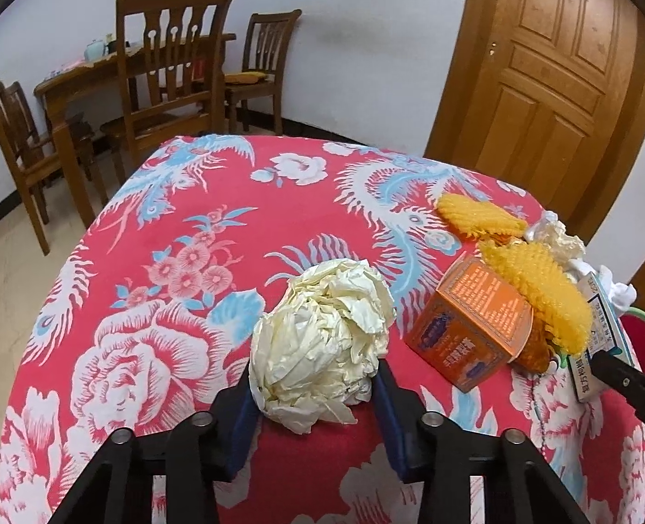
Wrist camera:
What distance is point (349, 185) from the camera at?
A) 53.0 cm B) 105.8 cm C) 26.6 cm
C
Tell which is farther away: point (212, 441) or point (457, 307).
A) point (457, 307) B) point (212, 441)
A
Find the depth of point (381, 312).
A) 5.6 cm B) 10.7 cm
B
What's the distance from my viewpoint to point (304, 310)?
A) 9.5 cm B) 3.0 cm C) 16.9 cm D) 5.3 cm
A
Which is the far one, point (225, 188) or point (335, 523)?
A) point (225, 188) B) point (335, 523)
A
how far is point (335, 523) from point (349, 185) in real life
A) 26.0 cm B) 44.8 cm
A
